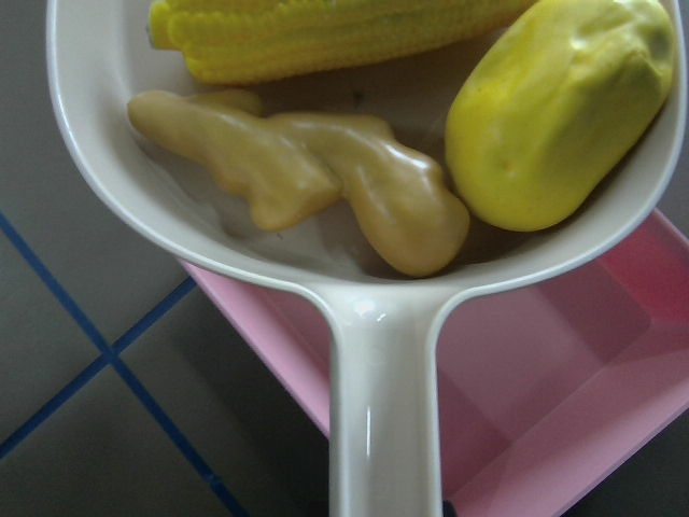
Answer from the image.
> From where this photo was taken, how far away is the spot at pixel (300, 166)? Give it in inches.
6.6 in
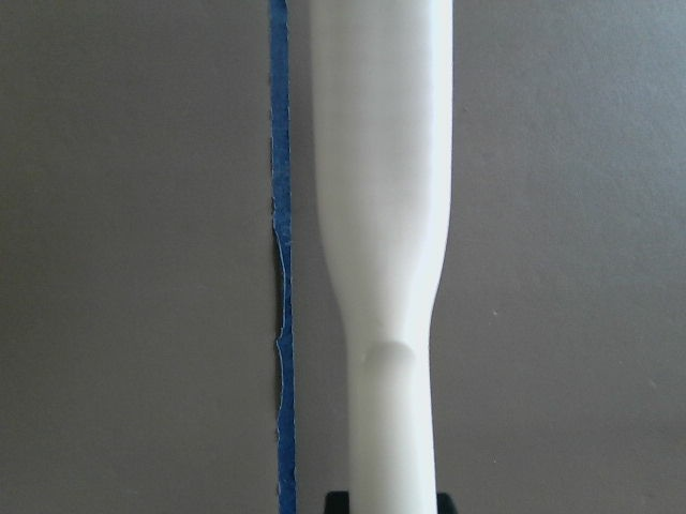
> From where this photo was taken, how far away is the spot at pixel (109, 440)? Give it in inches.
11.0 in
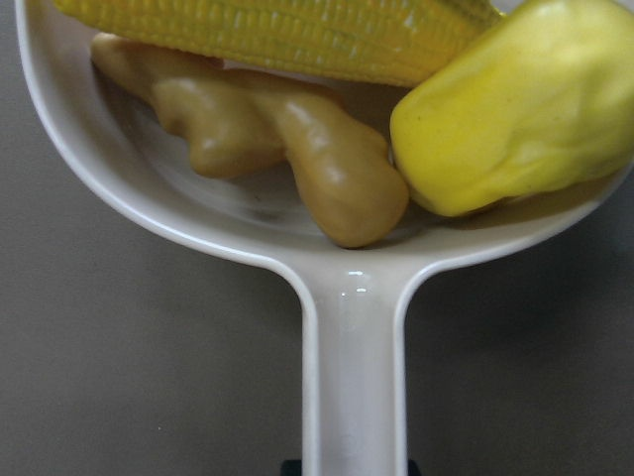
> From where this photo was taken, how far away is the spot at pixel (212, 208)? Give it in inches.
7.5 in
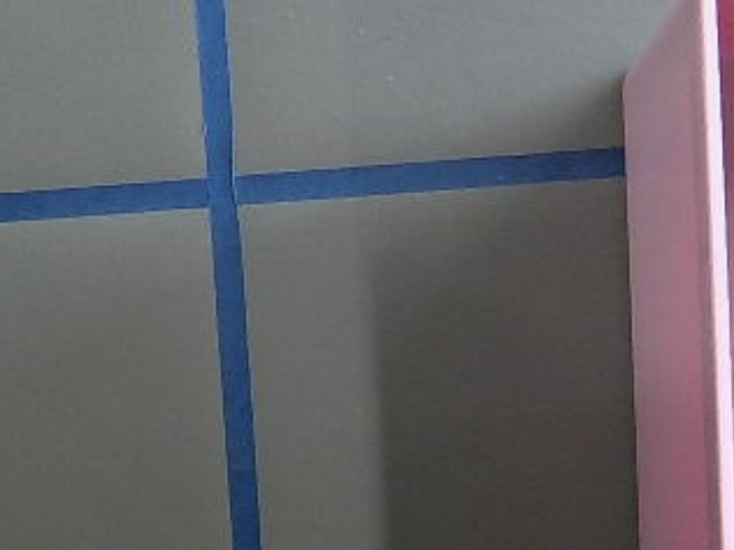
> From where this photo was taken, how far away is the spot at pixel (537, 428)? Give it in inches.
14.4 in
